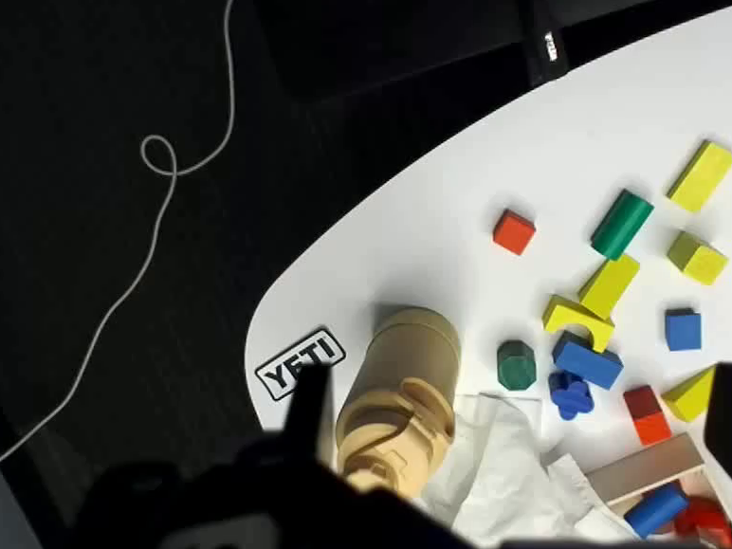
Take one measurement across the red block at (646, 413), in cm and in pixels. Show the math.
Physical span: about 5.5 cm
Edges: (636, 388), (657, 442)
Span in pixels = sqrt((657 - 636)^2 + (442 - 388)^2) = 58 px
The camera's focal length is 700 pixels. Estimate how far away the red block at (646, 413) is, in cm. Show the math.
Depth = focal length * physical span / span in pixels = 700 * 5.5 / 58 = 66.4 cm
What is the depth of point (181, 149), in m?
1.47
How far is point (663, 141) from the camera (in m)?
0.62
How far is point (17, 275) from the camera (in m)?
1.62
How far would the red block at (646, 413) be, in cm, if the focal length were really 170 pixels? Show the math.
Depth = focal length * physical span / span in pixels = 170 * 5.5 / 58 = 16.1 cm
